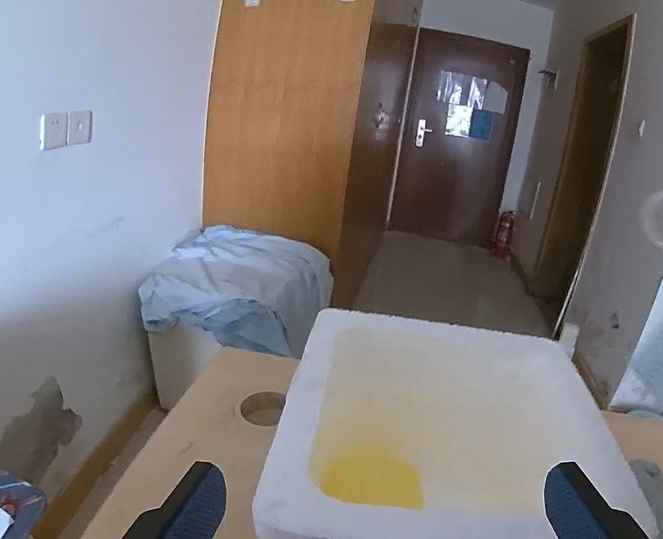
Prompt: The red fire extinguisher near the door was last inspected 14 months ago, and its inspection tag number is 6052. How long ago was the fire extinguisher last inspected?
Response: 14 months ago

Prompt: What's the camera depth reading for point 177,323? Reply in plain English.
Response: In camera coordinates, point 177,323 has a depth of 125 cm.

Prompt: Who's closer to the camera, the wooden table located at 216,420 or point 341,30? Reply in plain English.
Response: In this photo, of the wooden table located at 216,420 and point 341,30, the one closer to the camera is the wooden table located at 216,420.

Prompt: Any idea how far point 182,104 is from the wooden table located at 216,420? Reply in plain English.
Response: A string stretched from point 182,104 to the wooden table located at 216,420 would measure 128 cm.

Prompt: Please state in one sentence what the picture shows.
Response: The picture shows a white, shallow container with a yellow patch inside it on a wooden table, in a room with a tall cabinet and a dark brown door.

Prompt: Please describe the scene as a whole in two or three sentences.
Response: The scene is an indoor room with pale walls, some of which have damaged or peeling patches. In the foreground, a white container with a yellow area inside rests on a light wooden table, between two dark gripper fingers. Behind it are an item draped in light blue material, a tall wooden cabinet, and a closed brown door with a red fire extinguisher nearby.

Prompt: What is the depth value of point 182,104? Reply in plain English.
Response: Measured from the camera, point 182,104 is 136 cm away.

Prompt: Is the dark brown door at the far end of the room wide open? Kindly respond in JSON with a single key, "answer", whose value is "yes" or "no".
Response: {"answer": "no"}

